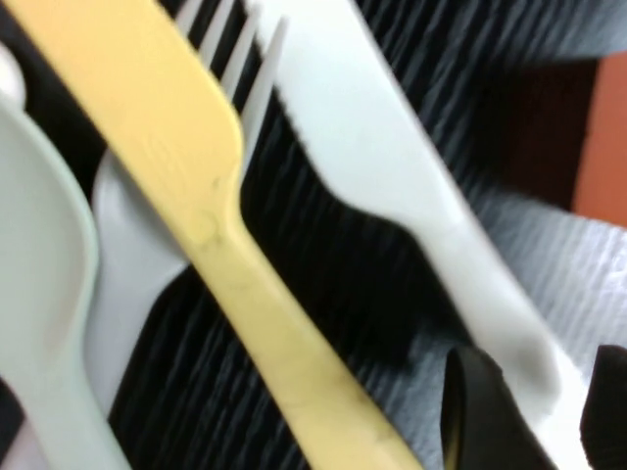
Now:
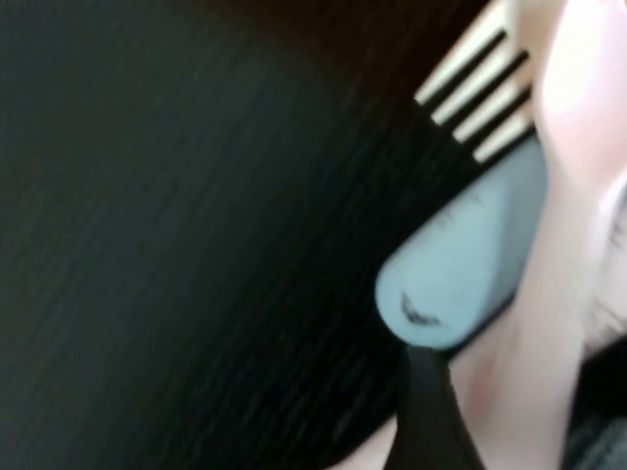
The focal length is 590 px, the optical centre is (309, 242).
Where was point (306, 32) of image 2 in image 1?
out of view
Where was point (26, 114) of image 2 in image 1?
out of view
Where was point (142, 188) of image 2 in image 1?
out of view
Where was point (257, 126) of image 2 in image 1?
out of view
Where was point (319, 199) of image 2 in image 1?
out of view
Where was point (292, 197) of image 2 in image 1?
out of view
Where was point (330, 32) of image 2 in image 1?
out of view
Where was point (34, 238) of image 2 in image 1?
out of view
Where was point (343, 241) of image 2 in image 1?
out of view
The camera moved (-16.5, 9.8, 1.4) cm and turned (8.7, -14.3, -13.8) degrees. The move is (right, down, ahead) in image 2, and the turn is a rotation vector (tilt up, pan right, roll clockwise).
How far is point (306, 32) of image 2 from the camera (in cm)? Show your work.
Match in image 1: out of view, so can't triangulate
Depth ≈ 14.3 cm
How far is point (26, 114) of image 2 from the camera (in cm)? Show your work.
Match in image 1: out of view, so can't triangulate
Depth ≈ 15.9 cm
